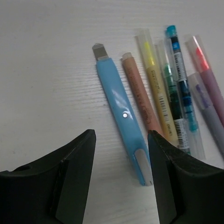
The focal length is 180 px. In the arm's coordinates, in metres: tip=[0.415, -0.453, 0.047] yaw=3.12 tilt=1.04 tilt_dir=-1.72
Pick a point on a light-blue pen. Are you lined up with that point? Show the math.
Light-blue pen: pixel (121, 110)
Where the gripper would land if lowered vertically: (116, 134)
Offset right in the picture ≈ 0.004 m
Offset up in the picture ≈ 0.022 m
Picture right, in the arm's axes = (cos(yaw), sin(yaw)) = (cos(3.12), sin(3.12)) = (-1.000, 0.022)
Picture up, in the arm's axes = (-sin(yaw), cos(yaw)) = (-0.022, -1.000)
Move = offset right × picture right + offset up × picture up = 0.004 × (-1.000, 0.022) + 0.022 × (-0.022, -1.000) = (-0.004, -0.022) m
Target = tip + move = (0.415, -0.453) + (-0.004, -0.022) = (0.411, -0.475) m
Distance to move = √((-0.004)² + (-0.022)²) = 0.022 m
Lined up (within 0.02 m)? 0.022 ≥ 0.02, so no
